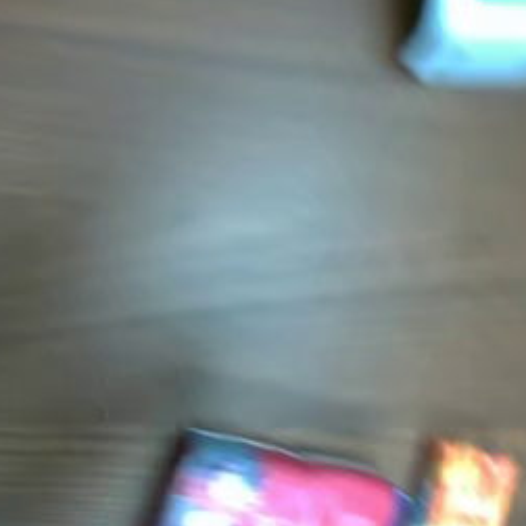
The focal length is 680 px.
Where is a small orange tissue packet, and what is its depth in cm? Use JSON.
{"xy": [464, 499], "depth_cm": 40.3}
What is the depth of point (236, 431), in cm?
39.6
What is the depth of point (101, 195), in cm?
36.8
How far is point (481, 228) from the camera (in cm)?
42.7
